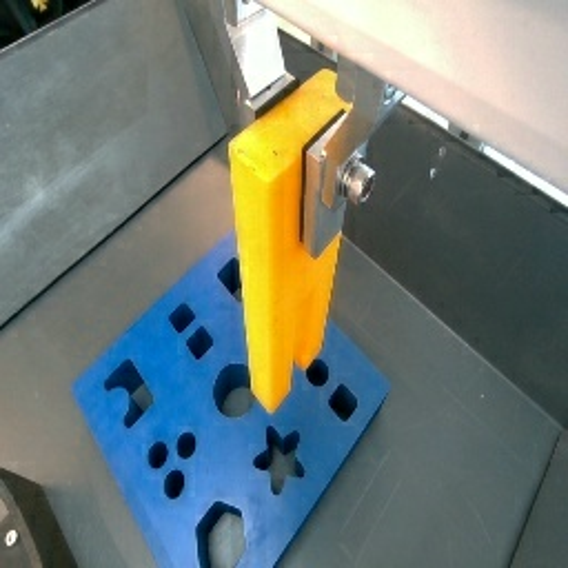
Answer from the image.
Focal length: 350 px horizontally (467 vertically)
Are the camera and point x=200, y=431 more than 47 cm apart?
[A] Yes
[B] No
B
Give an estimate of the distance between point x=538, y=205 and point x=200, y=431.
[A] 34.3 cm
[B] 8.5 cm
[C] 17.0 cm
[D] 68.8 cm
A
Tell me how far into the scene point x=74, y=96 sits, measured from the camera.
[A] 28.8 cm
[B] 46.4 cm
B
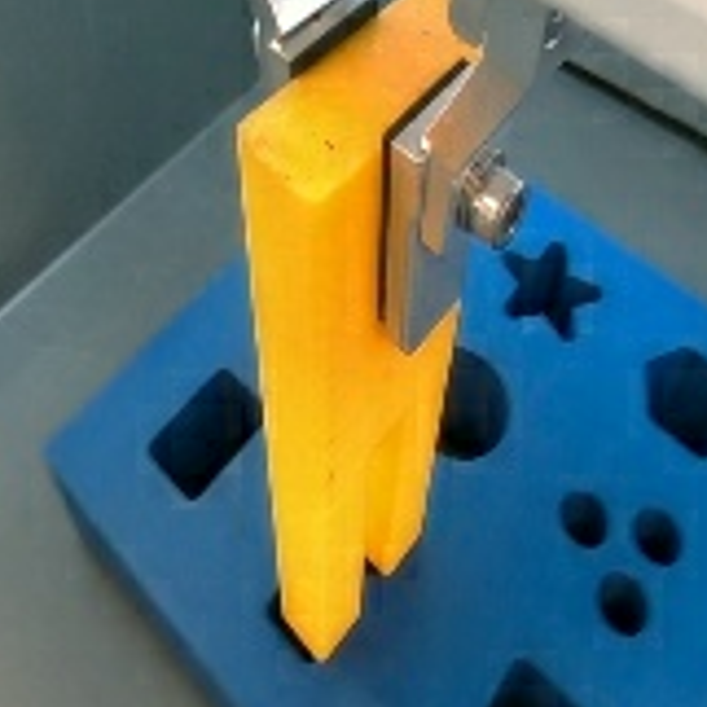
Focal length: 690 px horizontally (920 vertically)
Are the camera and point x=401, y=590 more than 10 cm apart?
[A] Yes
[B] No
A
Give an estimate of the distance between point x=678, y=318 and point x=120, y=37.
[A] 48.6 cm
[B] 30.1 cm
B
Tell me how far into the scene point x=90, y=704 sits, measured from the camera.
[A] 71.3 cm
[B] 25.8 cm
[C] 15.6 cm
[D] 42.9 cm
B
